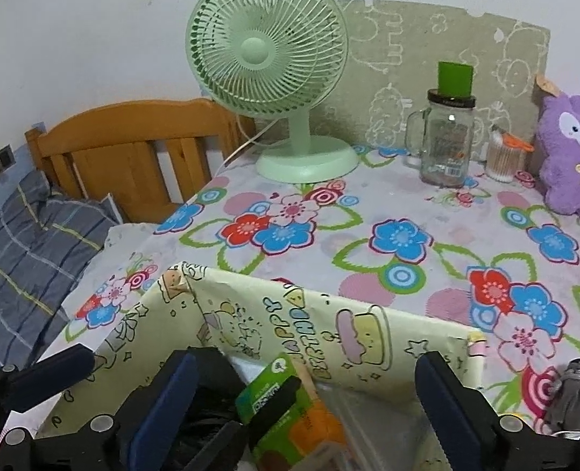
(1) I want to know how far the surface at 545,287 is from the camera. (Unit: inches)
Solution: About 11.0 in.
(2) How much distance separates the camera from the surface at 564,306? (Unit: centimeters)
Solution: About 25.5 cm.
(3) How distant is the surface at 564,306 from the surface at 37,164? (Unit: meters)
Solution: About 1.521 m.
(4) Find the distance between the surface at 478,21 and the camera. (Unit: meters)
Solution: About 0.408 m.
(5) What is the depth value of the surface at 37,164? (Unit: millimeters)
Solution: About 1002 mm.
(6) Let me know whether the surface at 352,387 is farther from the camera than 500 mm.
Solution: No.
